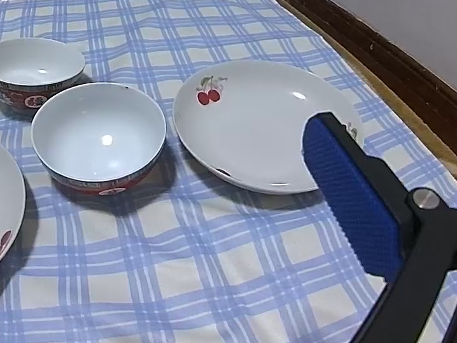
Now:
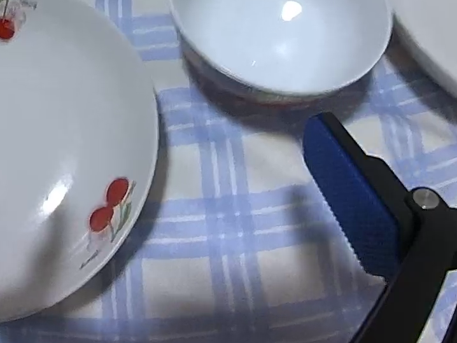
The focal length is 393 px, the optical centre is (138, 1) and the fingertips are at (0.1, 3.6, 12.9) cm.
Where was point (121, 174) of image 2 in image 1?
[8, 229]
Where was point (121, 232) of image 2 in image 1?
[0, 257]
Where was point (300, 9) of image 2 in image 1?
[112, 138]
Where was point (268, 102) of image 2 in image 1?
[84, 190]
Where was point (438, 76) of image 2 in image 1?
[211, 172]
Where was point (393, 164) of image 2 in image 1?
[180, 228]
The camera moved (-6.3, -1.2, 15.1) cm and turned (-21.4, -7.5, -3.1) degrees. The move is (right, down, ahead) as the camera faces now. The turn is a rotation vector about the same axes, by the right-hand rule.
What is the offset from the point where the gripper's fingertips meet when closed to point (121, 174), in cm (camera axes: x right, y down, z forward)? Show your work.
Same point in image 1: (8, 229)
Lens distortion: too large to triangulate
Depth by eye ≈ 16.3 cm
Right of the camera ≈ -0.8 cm
Down from the camera ≈ 7.7 cm
Offset = (right, down, depth) − fingertips = (-0.8, 7.7, 16.3) − (0.1, 3.6, 12.9) = (-0.9, 4.1, 3.4) cm
Between the fingers? no
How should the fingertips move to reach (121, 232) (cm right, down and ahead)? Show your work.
Same point in image 1: (0, 257)
Lens distortion: too large to triangulate
Depth by eye ≈ 13.5 cm
Right of the camera ≈ -0.6 cm
Down from the camera ≈ 9.1 cm
Offset = (right, down, depth) − fingertips = (-0.6, 9.1, 13.5) − (0.1, 3.6, 12.9) = (-0.7, 5.5, 0.6) cm
Between the fingers? no
